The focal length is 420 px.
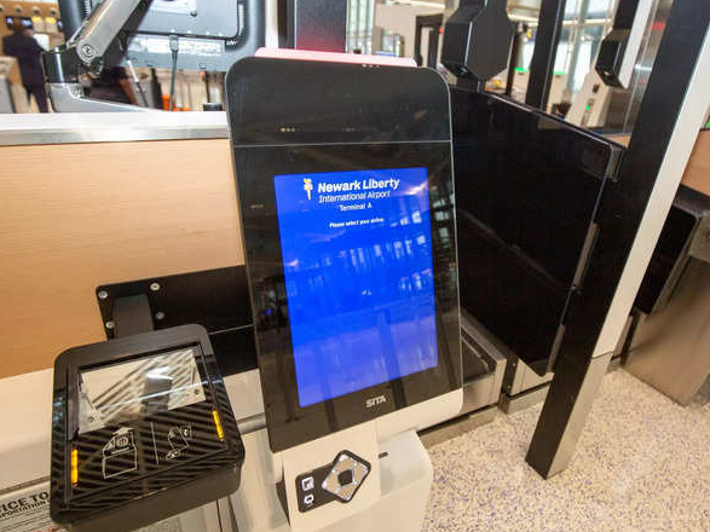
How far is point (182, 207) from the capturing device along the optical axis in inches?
29.7

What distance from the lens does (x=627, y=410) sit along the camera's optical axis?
1.46 metres

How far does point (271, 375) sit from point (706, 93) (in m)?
0.85

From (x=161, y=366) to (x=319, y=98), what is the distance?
381mm

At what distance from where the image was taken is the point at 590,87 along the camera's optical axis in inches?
102

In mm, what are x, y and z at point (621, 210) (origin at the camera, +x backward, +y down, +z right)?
(-826, -109, 528)

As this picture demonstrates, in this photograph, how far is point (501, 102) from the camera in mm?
1136

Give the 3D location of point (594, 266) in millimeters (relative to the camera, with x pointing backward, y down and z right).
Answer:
(-894, 1, 515)

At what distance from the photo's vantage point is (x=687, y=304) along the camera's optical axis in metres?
1.54

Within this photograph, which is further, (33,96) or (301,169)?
(33,96)

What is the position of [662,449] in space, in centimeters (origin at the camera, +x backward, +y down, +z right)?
(-129, 58, 97)

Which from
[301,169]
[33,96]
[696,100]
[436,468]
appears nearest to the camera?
[301,169]

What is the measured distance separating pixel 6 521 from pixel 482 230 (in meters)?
1.24

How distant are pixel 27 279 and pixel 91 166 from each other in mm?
213

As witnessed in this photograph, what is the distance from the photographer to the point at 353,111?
0.53 m

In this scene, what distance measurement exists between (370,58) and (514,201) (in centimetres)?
77

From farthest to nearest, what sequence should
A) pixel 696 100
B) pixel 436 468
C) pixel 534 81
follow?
pixel 534 81
pixel 436 468
pixel 696 100

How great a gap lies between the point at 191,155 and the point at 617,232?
818 millimetres

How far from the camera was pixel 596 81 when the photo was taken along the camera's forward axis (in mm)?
2572

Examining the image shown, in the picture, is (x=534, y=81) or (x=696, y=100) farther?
(x=534, y=81)

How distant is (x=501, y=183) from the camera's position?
1.21m

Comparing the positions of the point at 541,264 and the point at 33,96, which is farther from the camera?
the point at 33,96

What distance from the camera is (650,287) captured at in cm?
146
